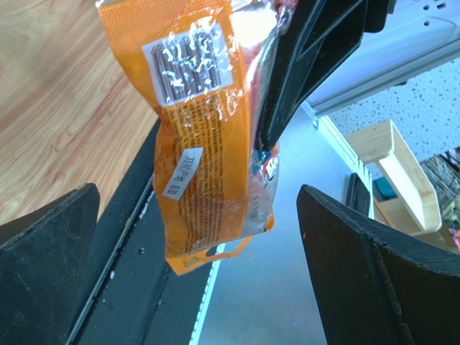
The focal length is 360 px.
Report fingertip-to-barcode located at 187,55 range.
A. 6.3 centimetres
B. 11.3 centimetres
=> A
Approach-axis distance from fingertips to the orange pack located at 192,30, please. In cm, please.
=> 1.3 centimetres.
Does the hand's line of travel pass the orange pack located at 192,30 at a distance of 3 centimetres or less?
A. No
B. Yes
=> A
